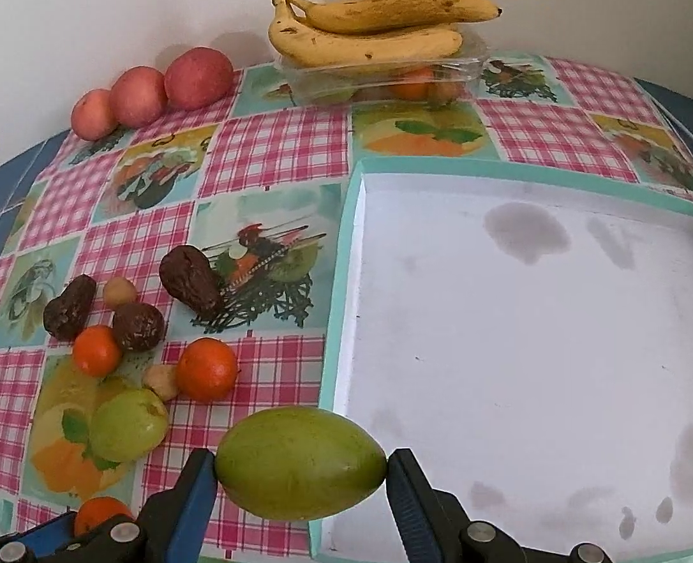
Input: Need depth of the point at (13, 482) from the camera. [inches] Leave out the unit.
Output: 7
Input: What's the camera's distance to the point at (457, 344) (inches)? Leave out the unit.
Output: 8
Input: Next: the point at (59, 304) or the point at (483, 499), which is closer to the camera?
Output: point at (483, 499)
